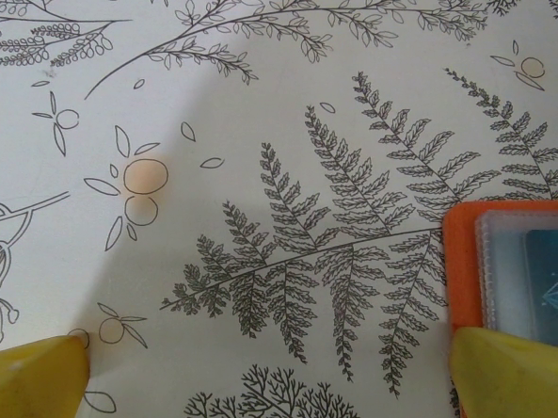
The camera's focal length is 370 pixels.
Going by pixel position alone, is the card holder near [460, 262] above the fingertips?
yes
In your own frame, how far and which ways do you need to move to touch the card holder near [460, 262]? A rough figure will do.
right: 53mm; up: 17mm; forward: 14mm
